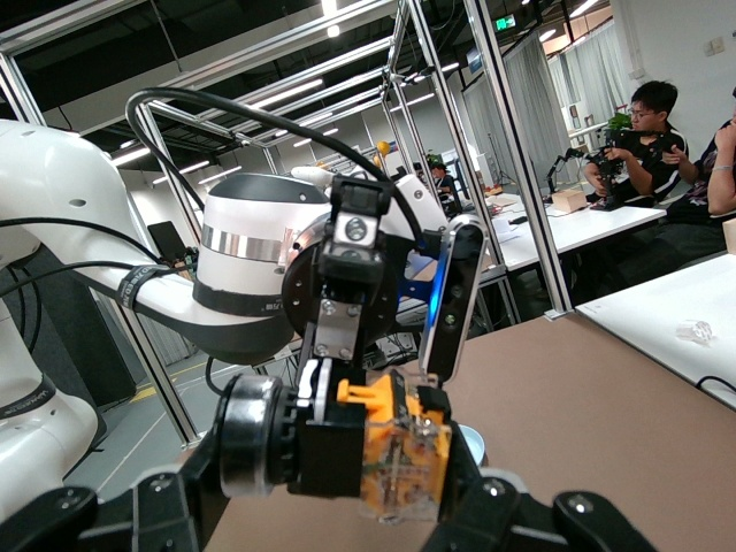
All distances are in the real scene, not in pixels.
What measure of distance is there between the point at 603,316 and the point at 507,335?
24.9cm

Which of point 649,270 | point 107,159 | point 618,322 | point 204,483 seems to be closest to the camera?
point 204,483

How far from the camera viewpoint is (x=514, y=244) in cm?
221.9

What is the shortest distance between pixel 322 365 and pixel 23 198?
41.4 cm

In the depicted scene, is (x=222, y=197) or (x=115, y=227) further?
(x=115, y=227)

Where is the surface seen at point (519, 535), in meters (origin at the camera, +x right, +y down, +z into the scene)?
(0.034, 0.059, 0.102)

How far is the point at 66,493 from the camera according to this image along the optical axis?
0.106 meters

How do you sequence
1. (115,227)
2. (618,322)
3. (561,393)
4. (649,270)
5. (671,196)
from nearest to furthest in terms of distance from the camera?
(115,227) → (561,393) → (618,322) → (649,270) → (671,196)

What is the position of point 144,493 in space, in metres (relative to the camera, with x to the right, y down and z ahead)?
(-0.055, 0.053, 0.108)

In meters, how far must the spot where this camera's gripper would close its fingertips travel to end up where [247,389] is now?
0.049

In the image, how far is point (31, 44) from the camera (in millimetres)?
1095

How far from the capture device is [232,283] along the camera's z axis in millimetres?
304

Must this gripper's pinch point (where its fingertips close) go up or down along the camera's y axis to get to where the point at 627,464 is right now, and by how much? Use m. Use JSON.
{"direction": "down", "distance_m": 0.228}

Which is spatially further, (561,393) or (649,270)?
(649,270)

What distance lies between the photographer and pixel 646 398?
2.630ft

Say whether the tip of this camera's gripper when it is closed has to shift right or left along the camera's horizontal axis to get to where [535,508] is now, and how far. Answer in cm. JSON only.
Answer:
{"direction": "right", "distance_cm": 5.2}

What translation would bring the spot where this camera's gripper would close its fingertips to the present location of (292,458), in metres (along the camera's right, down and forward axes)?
(-0.011, -0.009, -0.038)

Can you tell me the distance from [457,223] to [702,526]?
0.623 meters

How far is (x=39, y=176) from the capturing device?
0.408 meters

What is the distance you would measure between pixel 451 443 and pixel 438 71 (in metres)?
1.861

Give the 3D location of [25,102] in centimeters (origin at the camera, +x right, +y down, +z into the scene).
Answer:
(-89.0, -45.2, 113.9)

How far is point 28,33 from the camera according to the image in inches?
42.16

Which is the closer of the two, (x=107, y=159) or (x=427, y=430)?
(x=427, y=430)

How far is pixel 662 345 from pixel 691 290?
0.947ft

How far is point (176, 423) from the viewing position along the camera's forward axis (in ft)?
4.408

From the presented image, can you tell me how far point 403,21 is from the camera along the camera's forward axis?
6.301 feet

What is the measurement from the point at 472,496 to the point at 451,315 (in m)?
0.078
